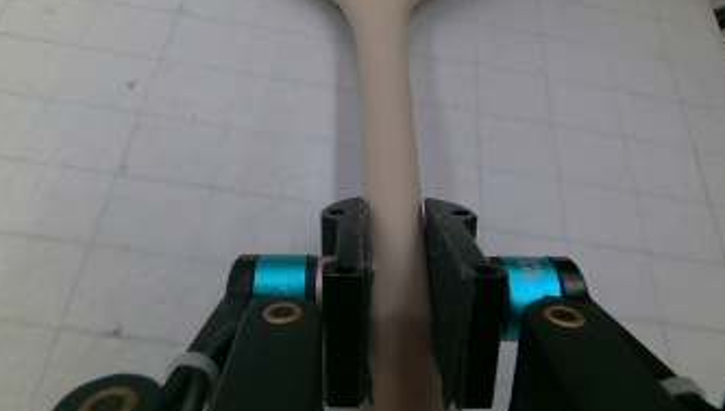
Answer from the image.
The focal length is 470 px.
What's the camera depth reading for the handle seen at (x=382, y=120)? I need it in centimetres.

10.4 centimeters

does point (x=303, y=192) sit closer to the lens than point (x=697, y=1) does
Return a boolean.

true

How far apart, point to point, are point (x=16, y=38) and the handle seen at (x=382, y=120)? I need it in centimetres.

11.1 centimeters

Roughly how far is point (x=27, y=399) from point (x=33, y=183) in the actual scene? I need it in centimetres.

5.1 centimeters

